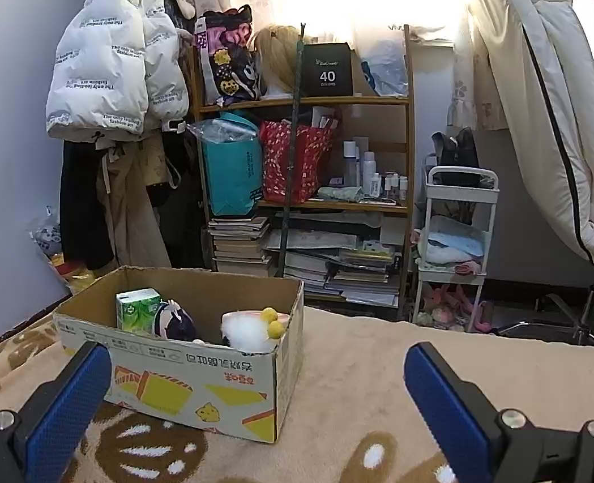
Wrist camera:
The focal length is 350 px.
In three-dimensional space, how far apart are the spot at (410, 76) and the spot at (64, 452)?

102.7 cm

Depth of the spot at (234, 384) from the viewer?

27.0 cm

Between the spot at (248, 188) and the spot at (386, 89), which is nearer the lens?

the spot at (386, 89)

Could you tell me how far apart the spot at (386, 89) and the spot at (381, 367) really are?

80.6 cm

